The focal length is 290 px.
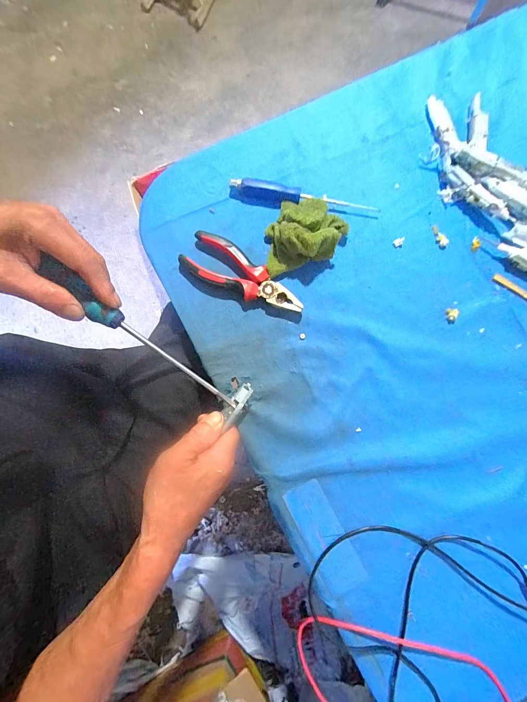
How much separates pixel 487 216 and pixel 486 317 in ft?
0.432

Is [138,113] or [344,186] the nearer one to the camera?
[344,186]

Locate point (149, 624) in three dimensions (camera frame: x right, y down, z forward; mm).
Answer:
(-330, 792, 842)

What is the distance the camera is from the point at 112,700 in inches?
29.62

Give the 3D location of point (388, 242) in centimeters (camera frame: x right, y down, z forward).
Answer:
(16.1, -14.0, 37.5)

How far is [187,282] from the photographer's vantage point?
0.362m

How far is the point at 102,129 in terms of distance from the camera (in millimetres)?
1152

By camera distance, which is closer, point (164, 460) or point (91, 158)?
point (164, 460)

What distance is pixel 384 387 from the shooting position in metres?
0.341

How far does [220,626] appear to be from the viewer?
0.812 metres

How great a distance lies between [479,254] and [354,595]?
0.420 meters

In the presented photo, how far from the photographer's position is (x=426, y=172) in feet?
1.283

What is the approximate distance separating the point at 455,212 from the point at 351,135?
17.4 cm

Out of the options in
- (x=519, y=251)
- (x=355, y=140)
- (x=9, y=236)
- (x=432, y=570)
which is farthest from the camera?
(x=355, y=140)

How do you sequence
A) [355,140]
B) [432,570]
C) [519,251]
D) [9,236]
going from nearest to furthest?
[9,236], [432,570], [519,251], [355,140]

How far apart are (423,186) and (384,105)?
5.37 inches

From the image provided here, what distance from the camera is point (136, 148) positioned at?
1144 mm

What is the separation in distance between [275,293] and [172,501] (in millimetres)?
239

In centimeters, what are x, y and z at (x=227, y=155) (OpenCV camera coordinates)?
(-4.8, -26.2, 39.0)

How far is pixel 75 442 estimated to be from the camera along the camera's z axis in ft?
1.126

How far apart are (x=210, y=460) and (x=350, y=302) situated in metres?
0.244

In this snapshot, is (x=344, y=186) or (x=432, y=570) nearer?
(x=432, y=570)

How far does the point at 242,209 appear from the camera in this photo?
37.9 cm
